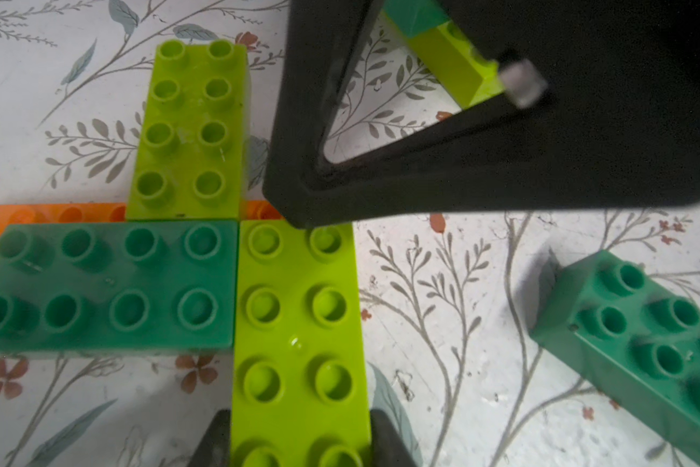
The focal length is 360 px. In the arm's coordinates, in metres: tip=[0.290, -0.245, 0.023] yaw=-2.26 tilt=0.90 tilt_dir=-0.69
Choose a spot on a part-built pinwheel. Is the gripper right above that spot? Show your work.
Part-built pinwheel: at (184, 251)
Spot straight below the gripper: (307, 427)
Offset right in the picture ~ -0.032 m
Offset up in the picture ~ 0.039 m
Picture right, in the arm's axes = (cos(yaw), sin(yaw)) = (cos(-2.26), sin(-2.26)) = (-0.636, -0.772)
Picture up, in the arm's axes = (-sin(yaw), cos(yaw)) = (0.772, -0.636)
Move = offset right * picture right + offset up * picture up = -0.032 * (-0.636, -0.772) + 0.039 * (0.772, -0.636) = (0.050, 0.000) m
Goal = tip + move = (0.290, -0.245) + (0.050, 0.000) = (0.340, -0.245) m
Distance to move = sqrt(0.050**2 + 0.000**2) = 0.050 m
Lined up (within 0.02 m)? 0.050 >= 0.02, so no
